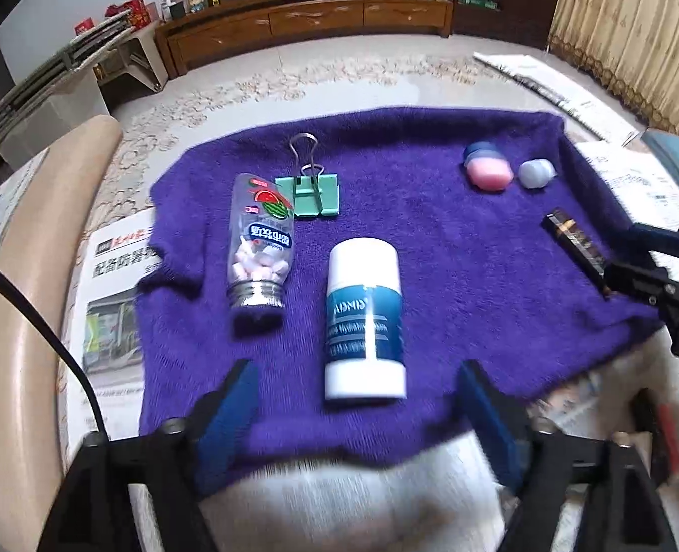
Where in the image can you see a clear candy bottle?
(260,239)

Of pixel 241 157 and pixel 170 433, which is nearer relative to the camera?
pixel 170 433

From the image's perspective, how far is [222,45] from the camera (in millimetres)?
1349

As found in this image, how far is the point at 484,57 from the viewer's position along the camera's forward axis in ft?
1.209

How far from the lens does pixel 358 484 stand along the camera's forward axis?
0.126 metres

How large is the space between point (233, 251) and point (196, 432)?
10.0 cm

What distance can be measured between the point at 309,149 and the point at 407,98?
0.508 feet

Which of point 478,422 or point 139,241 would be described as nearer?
point 478,422

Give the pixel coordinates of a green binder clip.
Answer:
(309, 192)

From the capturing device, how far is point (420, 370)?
0.486 ft

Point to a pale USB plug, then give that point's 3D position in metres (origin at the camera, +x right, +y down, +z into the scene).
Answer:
(537, 173), at (0.154, -0.082, 0.196)

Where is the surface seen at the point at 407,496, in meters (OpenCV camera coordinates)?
(0.032, 0.108, 0.120)

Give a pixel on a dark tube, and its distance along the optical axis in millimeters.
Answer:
(575, 239), 173 millimeters

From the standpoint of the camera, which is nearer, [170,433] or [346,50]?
[170,433]

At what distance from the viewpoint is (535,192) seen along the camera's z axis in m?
0.208

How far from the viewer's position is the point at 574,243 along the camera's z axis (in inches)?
6.76

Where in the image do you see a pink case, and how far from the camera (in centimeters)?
[488,173], 19.8 centimeters

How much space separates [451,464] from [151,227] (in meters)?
0.266

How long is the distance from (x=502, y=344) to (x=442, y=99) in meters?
0.276

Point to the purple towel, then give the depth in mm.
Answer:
(462, 245), 185 mm

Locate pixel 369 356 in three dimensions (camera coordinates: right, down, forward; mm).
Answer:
(12, 32, 121)

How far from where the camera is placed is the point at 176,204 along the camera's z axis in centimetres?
17.7

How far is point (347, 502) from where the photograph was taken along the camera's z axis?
12.1 centimetres
